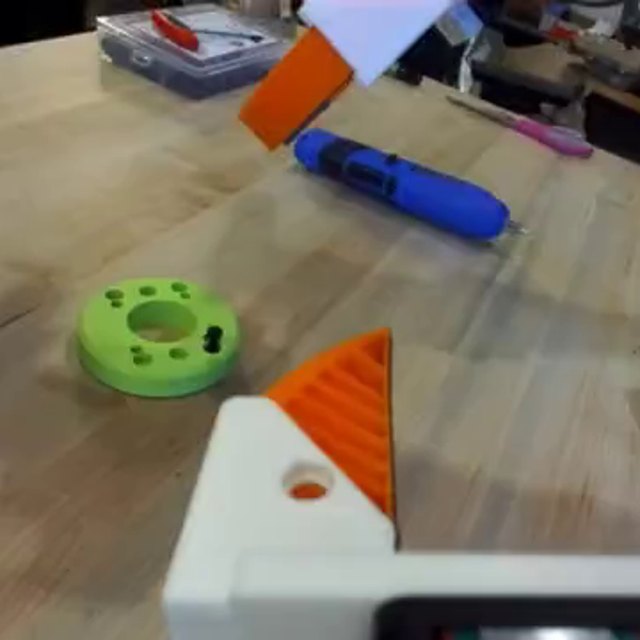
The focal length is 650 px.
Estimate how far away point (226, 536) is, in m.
0.098
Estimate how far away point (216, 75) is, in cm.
68.2
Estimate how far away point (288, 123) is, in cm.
27.1
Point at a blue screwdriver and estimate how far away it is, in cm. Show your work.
Location: (434, 196)
Edges: (401, 208), (419, 165)
Apparent size = sqrt((419 - 401)^2 + (208 - 165)^2) = 47 px
Real size: about 4.1 cm
Distance from the camera = focal length * real size / apparent size = 650 * 4.1 / 47 = 56.7 cm
